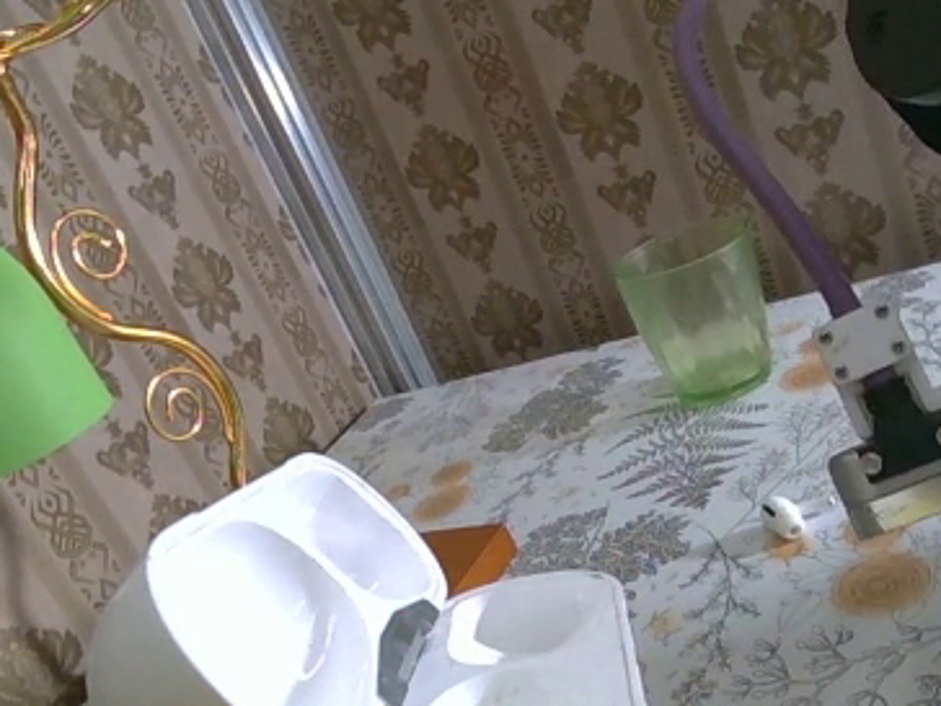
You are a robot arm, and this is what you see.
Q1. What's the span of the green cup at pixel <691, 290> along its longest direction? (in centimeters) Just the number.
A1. 11.2

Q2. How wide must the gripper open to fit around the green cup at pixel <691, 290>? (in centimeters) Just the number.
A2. 7.2

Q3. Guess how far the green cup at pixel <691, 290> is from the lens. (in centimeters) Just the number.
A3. 56.5

